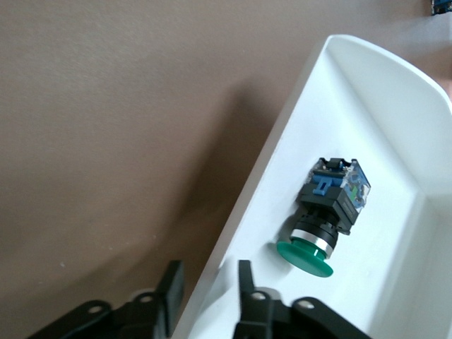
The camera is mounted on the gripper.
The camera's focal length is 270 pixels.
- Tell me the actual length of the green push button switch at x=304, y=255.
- approximately 1.4 in
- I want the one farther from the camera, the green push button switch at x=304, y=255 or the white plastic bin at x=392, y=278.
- the white plastic bin
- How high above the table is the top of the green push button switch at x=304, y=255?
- approximately 4.3 in
